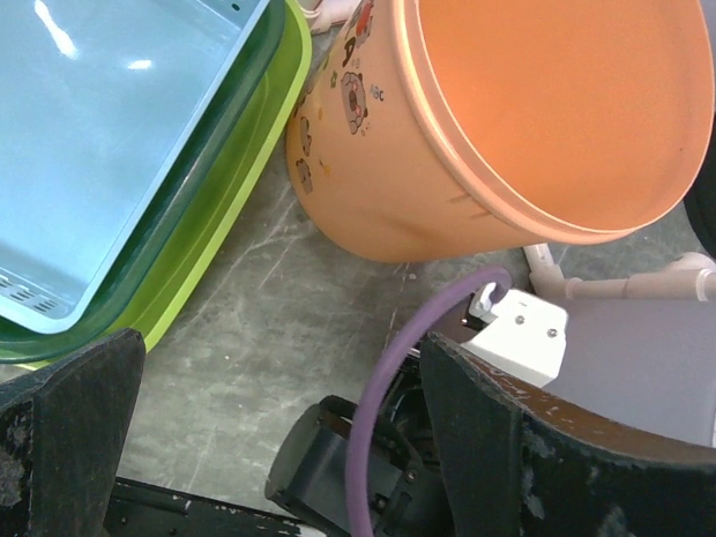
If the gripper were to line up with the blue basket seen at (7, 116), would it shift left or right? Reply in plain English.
Relative to the end effector, the blue basket seen at (7, 116) falls on the left.
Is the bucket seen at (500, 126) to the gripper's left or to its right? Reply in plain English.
From the hand's current position, the bucket seen at (500, 126) is to the right.
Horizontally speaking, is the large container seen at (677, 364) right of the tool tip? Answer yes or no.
yes
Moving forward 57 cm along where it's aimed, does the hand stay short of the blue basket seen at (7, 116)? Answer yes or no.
no
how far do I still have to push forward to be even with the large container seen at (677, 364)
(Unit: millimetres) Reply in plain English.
For the fingertips to be even with the large container seen at (677, 364), the arm must advance 68 mm.
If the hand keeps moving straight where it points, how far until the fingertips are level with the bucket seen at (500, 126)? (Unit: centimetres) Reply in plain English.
The bucket seen at (500, 126) lies ahead of the gripper tips, along the gripper axis, by 33.5 cm.
